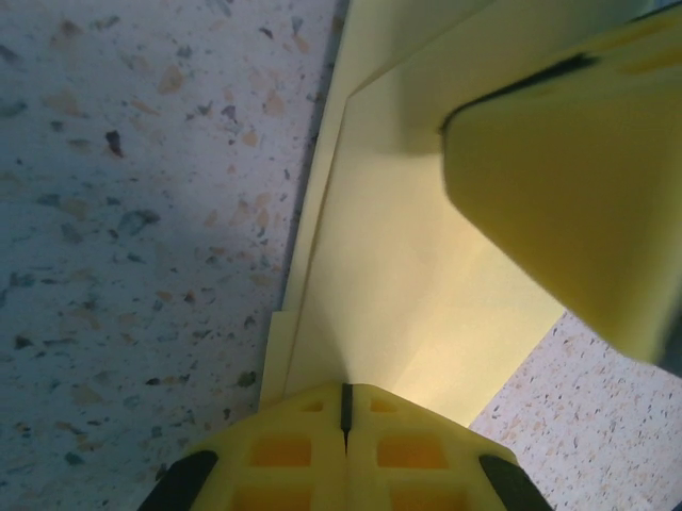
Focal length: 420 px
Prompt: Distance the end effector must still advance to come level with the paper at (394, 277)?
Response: 1.2 centimeters.

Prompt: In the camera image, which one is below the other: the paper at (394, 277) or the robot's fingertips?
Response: The robot's fingertips.

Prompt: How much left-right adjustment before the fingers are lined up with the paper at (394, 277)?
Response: Right: 1.0 centimeters.

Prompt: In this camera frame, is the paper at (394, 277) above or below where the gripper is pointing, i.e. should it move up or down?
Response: Up.

